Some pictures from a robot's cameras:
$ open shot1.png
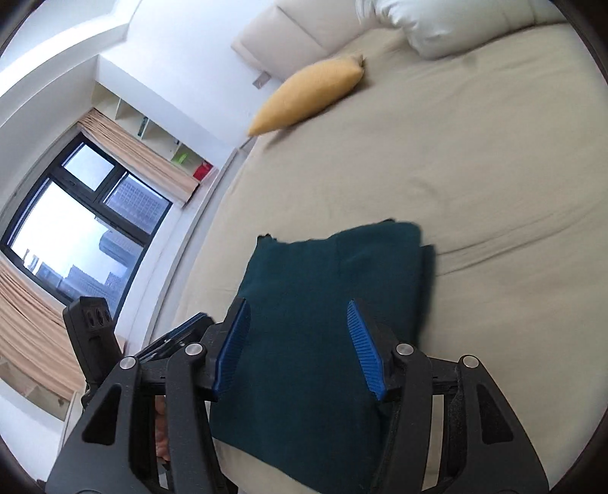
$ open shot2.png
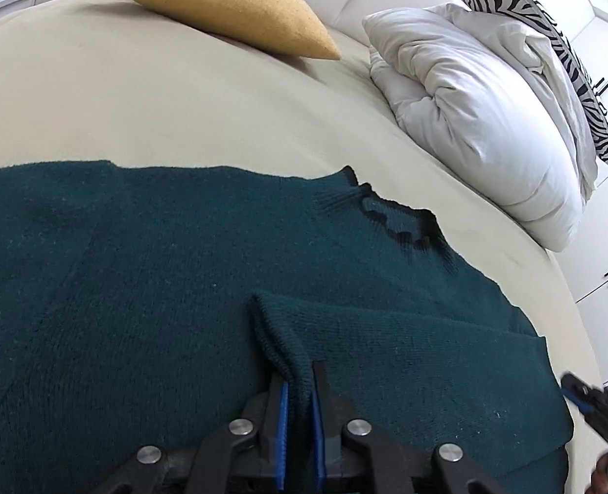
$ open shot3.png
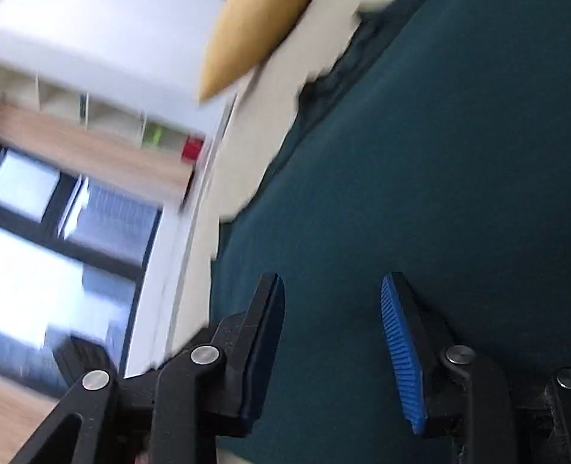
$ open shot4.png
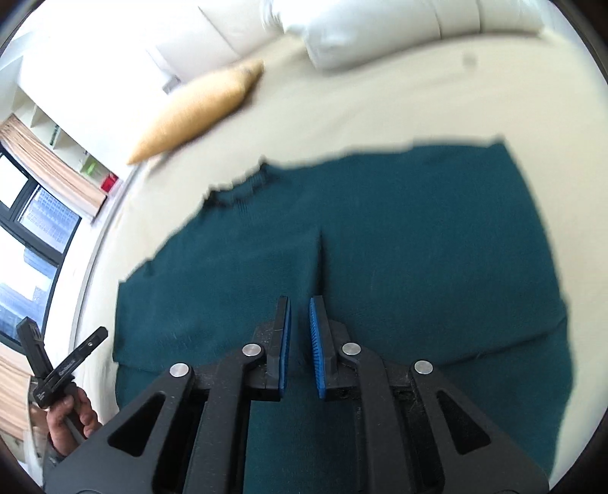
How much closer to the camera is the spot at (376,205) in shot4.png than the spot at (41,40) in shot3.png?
1.5 m
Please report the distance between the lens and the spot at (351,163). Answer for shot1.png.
0.3 m
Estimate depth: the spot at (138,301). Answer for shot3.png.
2.6 m
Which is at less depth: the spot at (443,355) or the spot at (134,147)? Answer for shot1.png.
the spot at (443,355)
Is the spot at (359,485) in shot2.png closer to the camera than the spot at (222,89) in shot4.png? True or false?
true
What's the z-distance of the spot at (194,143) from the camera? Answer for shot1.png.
1.9 m
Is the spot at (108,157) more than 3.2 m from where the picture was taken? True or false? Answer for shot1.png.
false
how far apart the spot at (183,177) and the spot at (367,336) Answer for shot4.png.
0.5 m
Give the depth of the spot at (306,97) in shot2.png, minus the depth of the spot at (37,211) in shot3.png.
-2.1 m
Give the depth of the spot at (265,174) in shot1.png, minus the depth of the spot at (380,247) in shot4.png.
0.5 m
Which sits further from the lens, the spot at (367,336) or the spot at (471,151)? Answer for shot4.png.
the spot at (471,151)
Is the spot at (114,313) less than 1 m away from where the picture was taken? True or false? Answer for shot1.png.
false
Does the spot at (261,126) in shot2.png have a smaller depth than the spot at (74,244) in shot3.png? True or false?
true
